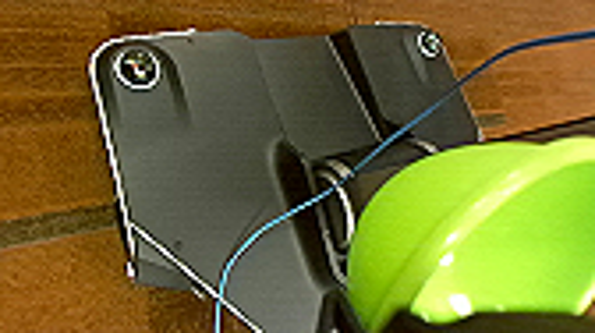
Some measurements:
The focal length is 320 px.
What's the depth of the lime-green bowl @ column 479, row 239 in this frame in meters? A rough figure will do.
0.15 m

Looking at this photo, what's the depth of point column 416, row 207 in meters? A rough figure will do.
0.12 m

What's the z-distance of point column 401, row 72 from the camera in meters? A rough figure will do.
0.62 m

What is the distance between the camera and point column 207, row 178 in meters? A rough figure will do.
0.42 m

What is the direct line distance between point column 416, row 207 and the lime-green bowl @ column 479, row 239 in meters? A rough figure will do.
0.06 m

